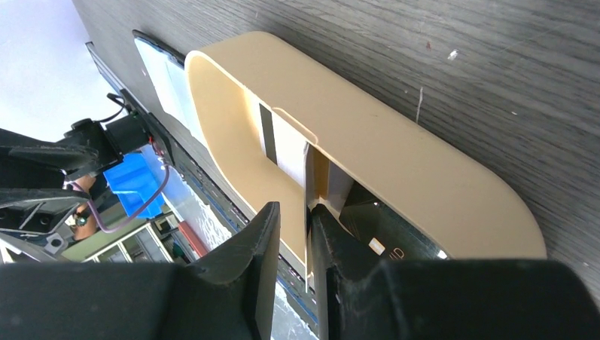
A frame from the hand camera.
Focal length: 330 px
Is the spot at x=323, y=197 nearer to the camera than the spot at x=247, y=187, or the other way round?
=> the spot at x=323, y=197
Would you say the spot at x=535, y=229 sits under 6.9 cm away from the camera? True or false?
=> false
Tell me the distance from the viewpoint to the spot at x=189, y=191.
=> ~62.0 cm
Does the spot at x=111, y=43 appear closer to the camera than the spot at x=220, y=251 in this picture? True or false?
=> false
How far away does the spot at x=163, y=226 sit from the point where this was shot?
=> ~464.5 cm
